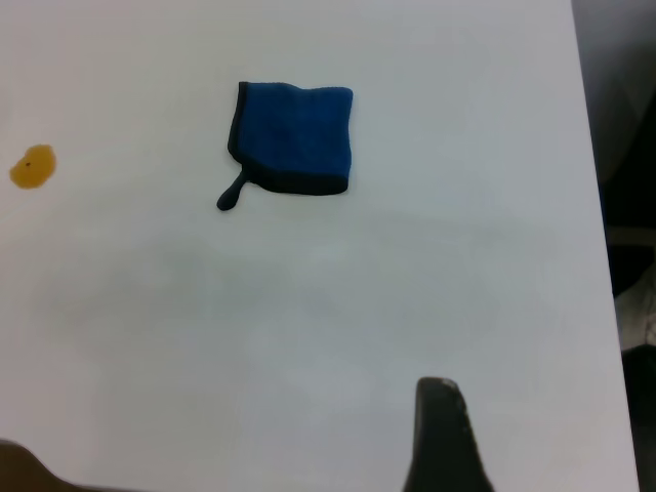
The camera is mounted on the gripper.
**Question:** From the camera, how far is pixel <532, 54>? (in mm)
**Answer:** Around 648mm

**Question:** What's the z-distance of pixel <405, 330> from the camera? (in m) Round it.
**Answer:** Around 0.50m

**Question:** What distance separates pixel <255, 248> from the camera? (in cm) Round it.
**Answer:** Around 53cm

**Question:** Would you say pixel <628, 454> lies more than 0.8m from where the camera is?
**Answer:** No

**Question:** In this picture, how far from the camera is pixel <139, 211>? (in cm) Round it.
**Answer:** Around 55cm

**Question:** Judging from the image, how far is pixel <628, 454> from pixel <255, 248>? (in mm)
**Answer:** Around 325mm

